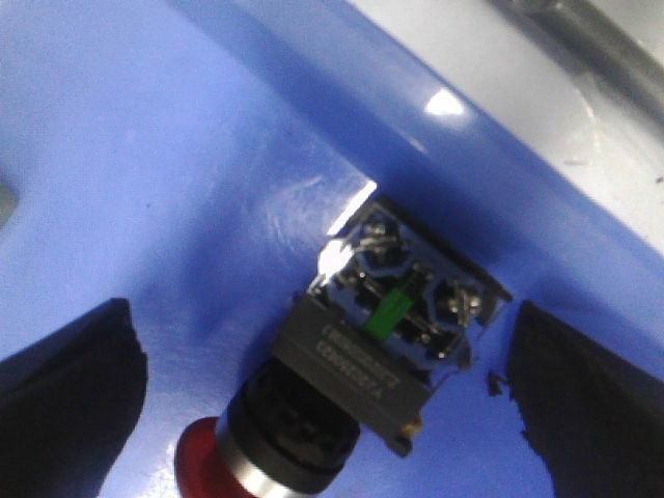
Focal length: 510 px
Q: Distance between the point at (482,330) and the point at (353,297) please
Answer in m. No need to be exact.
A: 0.03 metres
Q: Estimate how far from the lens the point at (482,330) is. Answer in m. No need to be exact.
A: 0.10 metres
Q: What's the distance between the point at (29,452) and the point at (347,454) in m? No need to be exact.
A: 0.07 metres
